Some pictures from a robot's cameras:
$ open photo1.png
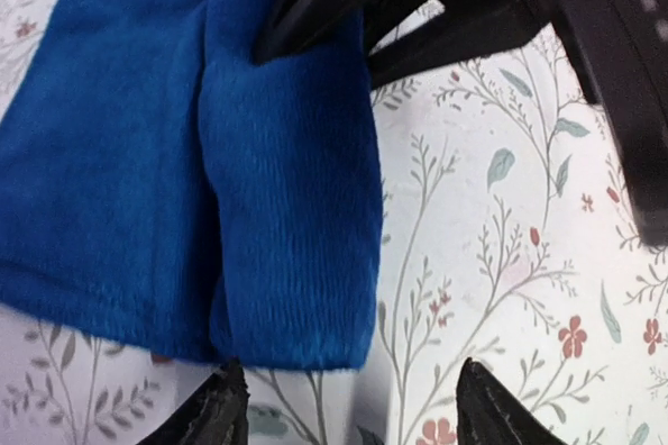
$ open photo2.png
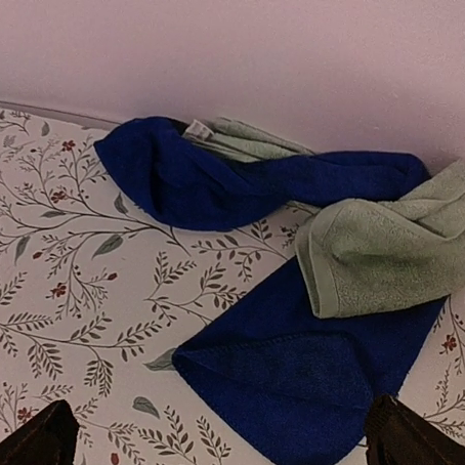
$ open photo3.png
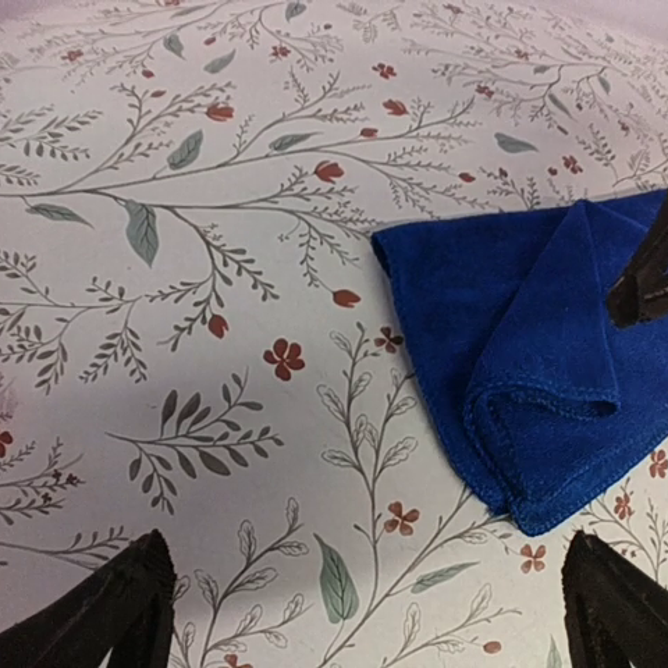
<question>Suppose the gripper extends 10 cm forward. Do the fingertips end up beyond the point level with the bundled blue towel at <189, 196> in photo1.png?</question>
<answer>yes</answer>
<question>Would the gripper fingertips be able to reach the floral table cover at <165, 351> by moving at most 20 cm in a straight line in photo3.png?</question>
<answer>yes</answer>
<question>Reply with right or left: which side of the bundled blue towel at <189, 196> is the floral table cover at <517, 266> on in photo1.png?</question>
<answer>right</answer>
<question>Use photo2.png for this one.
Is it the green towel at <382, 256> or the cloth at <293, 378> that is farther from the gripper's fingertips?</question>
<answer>the green towel</answer>
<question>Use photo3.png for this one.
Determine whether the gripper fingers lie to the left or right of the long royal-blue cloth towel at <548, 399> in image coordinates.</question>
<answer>left</answer>
